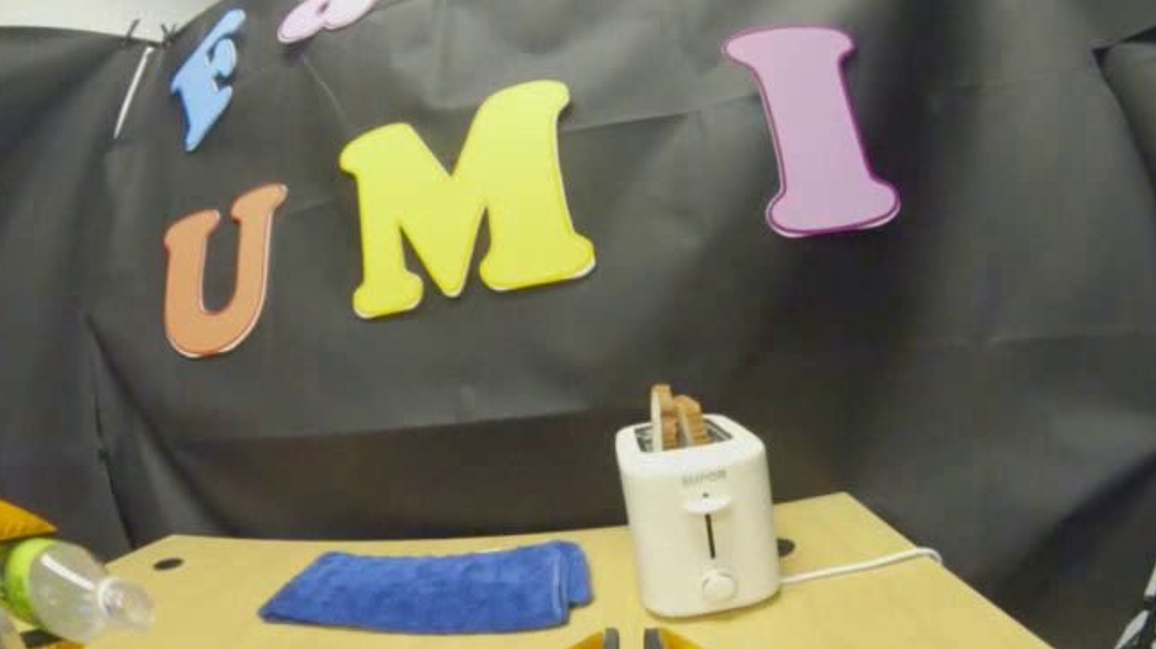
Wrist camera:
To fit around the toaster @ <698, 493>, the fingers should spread 116mm.
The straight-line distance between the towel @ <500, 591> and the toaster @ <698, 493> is 243mm.
